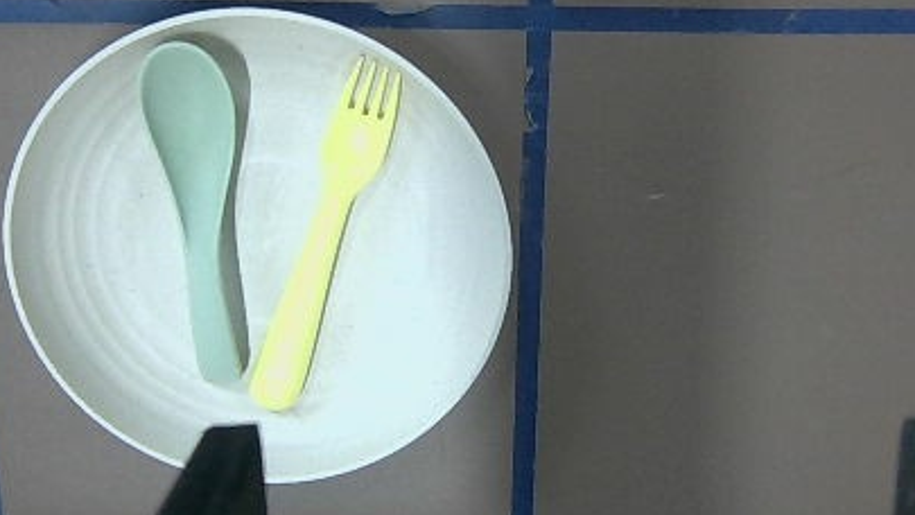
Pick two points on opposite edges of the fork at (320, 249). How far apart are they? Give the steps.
True size ~ 15.5 cm
Edges: (268, 407), (382, 66)
Size in the image = sqrt((382 - 268)**2 + (407 - 66)**2) = 360 px
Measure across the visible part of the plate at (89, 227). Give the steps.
True size ~ 20.2 cm
Edges: (8, 199), (509, 286)
Size in the image = sqrt((509 - 8)**2 + (286 - 199)**2) = 508 px
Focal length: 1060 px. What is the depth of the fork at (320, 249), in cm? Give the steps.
Depth = focal length * true size / size in the image = 1060 * 15.5 / 360 = 45.6 cm
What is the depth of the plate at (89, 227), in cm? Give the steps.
Depth = focal length * true size / size in the image = 1060 * 20.2 / 508 = 42.1 cm
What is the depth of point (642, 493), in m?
0.482
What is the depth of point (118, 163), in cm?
43.2
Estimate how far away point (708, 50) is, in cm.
42.3
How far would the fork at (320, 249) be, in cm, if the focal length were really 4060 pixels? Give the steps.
Depth = focal length * true size / size in the image = 4060 * 15.5 / 360 = 174.8 cm
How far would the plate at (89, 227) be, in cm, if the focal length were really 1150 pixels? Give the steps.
Depth = focal length * true size / size in the image = 1150 * 20.2 / 508 = 45.7 cm
